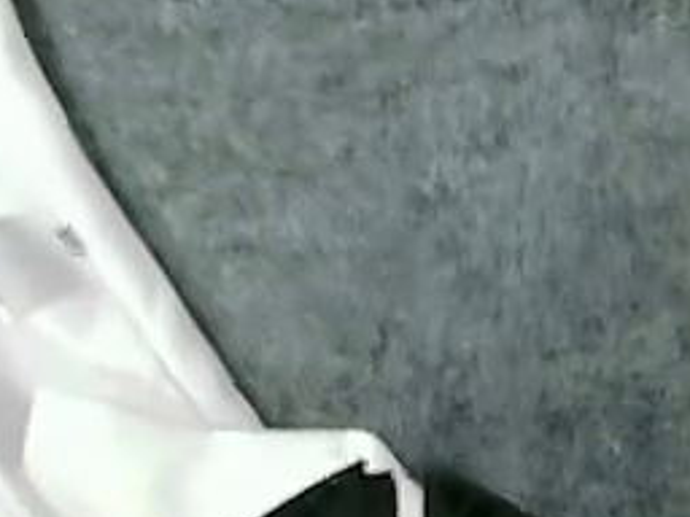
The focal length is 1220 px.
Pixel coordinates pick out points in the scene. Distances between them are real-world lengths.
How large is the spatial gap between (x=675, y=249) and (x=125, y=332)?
7.9cm

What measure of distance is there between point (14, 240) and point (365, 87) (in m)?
0.054

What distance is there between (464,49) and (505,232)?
0.087ft

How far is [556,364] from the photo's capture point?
0.172 metres

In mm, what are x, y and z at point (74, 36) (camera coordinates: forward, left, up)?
(182, 38, 31)

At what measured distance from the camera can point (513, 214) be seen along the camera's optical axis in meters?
0.173

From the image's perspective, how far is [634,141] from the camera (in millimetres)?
171

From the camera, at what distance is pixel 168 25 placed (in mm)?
180

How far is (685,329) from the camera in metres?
0.170

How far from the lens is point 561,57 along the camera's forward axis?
173 mm

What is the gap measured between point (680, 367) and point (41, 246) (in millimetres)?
92

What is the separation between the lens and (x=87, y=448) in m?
0.169

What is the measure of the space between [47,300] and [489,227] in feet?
0.209

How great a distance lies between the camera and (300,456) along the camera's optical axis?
0.558 feet

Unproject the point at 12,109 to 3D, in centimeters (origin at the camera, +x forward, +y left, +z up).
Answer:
(18.2, 4.7, 2.1)

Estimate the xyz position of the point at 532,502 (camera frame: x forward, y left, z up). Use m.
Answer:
(0.172, -0.027, -0.035)

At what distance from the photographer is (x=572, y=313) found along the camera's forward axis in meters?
0.172
